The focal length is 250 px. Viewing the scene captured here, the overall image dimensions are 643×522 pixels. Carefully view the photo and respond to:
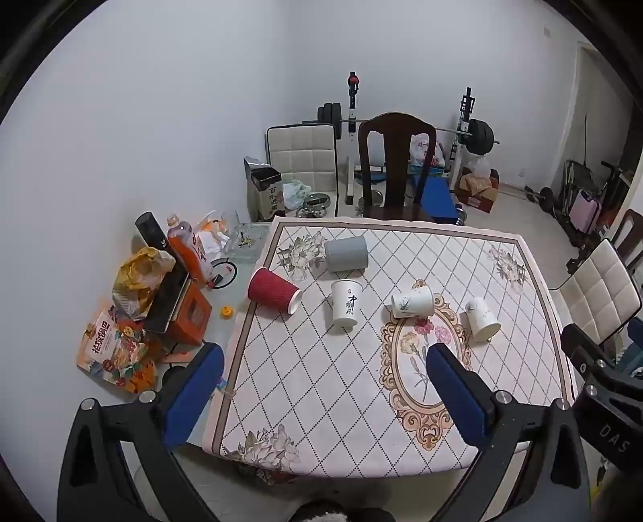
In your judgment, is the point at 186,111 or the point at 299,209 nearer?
the point at 186,111

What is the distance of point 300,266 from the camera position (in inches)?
26.44

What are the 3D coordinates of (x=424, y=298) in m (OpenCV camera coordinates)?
(0.221, 0.058, 0.503)

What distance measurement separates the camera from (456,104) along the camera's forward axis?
1.679 m

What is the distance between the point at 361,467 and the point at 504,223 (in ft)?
7.844

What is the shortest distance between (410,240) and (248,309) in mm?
503

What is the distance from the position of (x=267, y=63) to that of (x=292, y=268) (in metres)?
1.366

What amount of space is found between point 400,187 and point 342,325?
1016mm

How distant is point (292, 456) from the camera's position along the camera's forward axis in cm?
36.9

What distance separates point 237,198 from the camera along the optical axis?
1065 millimetres

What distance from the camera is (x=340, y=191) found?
2205 mm

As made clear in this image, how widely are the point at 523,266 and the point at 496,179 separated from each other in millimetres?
1838

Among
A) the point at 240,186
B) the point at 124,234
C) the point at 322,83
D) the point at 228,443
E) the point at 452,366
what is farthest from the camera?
the point at 322,83

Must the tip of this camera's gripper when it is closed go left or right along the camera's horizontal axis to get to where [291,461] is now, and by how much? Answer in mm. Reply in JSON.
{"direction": "left", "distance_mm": 59}

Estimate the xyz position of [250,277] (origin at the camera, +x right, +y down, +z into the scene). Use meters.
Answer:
(-0.202, 0.014, 0.665)

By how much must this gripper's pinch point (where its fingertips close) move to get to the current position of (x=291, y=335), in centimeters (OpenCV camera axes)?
(-7.1, 10.8, 41.0)

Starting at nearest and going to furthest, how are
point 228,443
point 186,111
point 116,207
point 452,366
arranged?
point 452,366
point 228,443
point 116,207
point 186,111

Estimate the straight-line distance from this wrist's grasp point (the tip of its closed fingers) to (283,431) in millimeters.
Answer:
393

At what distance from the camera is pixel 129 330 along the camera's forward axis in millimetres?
431

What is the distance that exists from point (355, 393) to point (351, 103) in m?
2.019

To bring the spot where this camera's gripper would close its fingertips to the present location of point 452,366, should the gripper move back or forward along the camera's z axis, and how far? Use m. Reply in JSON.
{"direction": "back", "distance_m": 0.039}

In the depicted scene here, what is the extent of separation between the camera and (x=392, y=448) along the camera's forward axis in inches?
14.40

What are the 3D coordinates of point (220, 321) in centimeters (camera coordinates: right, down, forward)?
(-25.8, 12.4, 57.8)

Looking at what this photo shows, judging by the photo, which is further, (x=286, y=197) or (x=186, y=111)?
(x=286, y=197)

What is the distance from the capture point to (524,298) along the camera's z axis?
0.541 m

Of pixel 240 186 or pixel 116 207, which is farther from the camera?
pixel 240 186

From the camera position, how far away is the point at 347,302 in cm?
51.9
